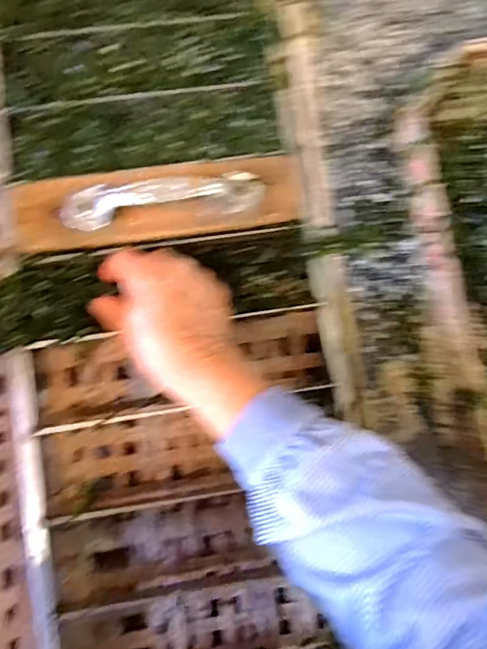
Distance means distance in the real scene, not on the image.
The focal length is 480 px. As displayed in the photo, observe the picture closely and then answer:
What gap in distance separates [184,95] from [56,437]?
29.4 centimetres

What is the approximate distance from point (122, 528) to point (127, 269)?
0.638 ft

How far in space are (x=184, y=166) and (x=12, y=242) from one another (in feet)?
0.475

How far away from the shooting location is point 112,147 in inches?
15.11

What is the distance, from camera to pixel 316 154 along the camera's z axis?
1.251 ft

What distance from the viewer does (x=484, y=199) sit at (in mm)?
362

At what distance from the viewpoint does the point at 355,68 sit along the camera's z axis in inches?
15.17

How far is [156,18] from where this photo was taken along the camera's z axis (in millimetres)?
397

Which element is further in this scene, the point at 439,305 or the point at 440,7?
the point at 440,7

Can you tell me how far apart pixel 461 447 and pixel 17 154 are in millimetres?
402

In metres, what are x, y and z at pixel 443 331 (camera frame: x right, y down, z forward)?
(0.145, 0.005, 0.358)

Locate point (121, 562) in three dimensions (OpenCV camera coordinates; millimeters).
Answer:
(-92, 178, 370)

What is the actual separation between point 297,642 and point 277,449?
0.201 metres

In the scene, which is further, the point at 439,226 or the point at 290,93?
the point at 290,93

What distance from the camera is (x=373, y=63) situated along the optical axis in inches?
15.22

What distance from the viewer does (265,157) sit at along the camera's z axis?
0.381 metres

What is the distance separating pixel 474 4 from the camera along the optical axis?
15.72 inches

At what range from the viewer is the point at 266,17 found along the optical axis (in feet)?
1.289

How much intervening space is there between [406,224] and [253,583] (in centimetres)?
29.7

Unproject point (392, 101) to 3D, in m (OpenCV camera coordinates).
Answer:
(0.118, -0.179, 0.382)
